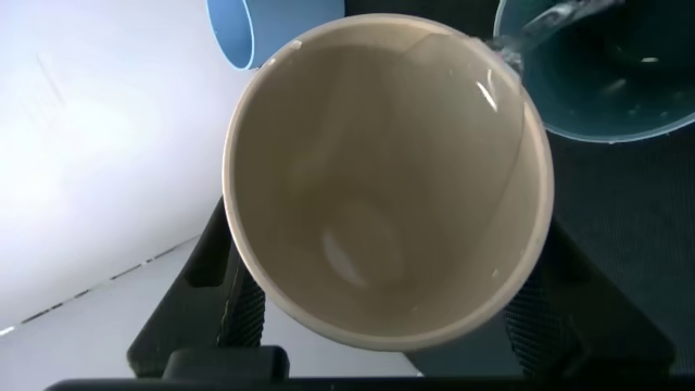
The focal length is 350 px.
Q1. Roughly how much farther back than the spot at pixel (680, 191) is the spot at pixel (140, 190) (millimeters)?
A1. 322 mm

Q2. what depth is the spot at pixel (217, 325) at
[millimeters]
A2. 70 mm

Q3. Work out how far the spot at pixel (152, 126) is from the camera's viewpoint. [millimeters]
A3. 467 mm

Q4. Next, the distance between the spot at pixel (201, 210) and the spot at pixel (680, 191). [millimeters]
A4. 580 mm

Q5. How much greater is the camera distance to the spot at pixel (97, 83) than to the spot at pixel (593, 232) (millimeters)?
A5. 187 mm

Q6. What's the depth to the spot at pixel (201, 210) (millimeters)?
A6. 589 mm

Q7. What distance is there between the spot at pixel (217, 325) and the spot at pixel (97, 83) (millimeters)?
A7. 455 mm

